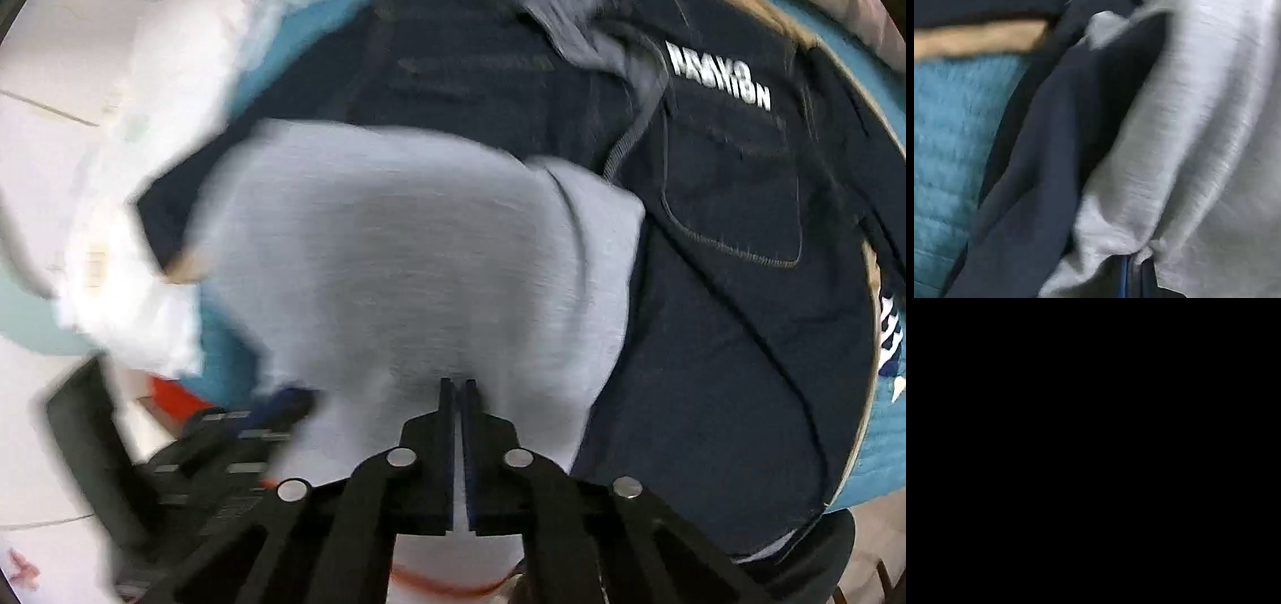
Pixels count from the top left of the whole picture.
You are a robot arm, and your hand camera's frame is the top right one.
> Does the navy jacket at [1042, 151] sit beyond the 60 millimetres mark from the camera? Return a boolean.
True
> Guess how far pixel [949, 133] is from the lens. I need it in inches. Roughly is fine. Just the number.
7
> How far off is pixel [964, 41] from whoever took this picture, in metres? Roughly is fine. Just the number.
0.20
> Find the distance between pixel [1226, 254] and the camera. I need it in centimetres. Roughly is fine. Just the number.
13
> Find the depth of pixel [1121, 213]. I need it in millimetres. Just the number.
115
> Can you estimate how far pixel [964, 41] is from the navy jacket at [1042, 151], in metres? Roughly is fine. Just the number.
0.13
